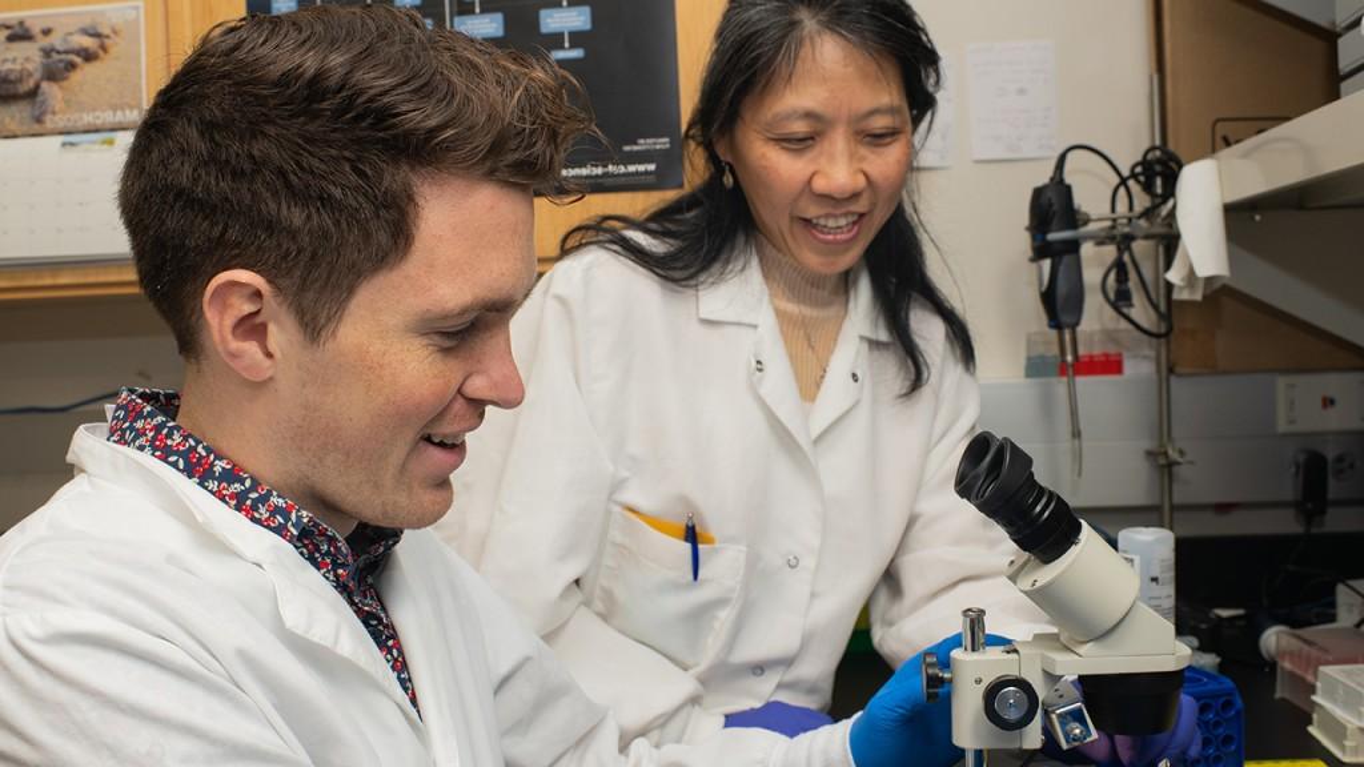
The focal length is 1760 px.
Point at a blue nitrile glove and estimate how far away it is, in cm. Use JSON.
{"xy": [779, 718], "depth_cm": 189.5}
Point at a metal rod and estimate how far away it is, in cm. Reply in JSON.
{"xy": [1163, 342], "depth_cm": 240.2}
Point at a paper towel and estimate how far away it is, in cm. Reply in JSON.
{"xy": [1199, 232], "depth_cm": 213.0}
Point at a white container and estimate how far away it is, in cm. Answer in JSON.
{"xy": [1151, 565], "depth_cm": 193.3}
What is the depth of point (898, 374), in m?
2.070
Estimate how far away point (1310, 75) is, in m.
2.405
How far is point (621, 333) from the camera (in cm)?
197.3
